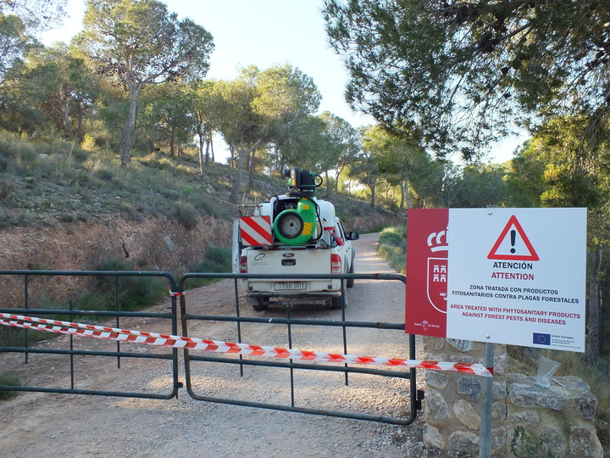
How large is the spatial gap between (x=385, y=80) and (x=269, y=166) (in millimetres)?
47307

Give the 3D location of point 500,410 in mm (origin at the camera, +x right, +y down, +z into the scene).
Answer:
(1478, 1369, 3287)

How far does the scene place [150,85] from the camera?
23438 millimetres

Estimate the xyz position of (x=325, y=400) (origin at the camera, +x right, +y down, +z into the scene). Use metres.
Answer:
(0.21, 1.77, 4.49)

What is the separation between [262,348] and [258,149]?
120ft

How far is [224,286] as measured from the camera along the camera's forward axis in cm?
1240

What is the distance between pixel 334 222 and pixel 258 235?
5.52 feet

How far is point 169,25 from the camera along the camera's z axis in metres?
21.7

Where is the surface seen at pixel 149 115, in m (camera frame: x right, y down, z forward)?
(-11.30, -8.22, 31.58)

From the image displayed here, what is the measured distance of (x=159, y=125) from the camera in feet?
114

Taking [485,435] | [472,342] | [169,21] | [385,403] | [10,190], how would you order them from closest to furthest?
[485,435], [472,342], [385,403], [10,190], [169,21]

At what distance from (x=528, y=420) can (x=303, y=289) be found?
15.8 ft

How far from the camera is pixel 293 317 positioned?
27.9 ft

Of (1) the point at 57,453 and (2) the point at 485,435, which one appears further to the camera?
(1) the point at 57,453

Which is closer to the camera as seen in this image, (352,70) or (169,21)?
(352,70)

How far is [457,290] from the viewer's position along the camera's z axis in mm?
2809

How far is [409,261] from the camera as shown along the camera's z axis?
312 centimetres

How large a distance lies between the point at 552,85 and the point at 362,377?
5799mm

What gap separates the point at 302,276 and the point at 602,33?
664cm

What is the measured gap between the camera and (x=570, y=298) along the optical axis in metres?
2.47

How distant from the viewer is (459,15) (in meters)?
7.38

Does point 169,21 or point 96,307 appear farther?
point 169,21

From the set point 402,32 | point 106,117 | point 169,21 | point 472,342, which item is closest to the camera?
point 472,342
